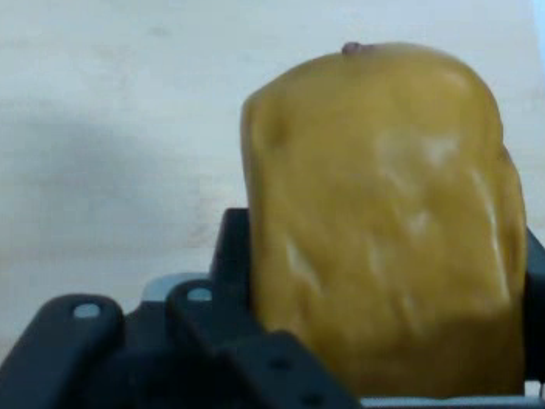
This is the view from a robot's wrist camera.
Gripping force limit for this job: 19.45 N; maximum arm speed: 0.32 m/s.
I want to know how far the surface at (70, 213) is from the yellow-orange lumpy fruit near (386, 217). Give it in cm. 17.0 centimetres.
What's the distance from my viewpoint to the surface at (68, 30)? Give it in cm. 31.6 centimetres.
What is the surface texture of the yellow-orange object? Smooth and shiny, with lumps and dents
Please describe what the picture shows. A lumpy, yellow-orange object resembling a fruit or vegetable is seen close up beside black gripper parts, above a pale surface.
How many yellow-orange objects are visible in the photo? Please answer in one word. One
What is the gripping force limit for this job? 19.45 N
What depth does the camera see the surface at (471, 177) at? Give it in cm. 15.8 centimetres.
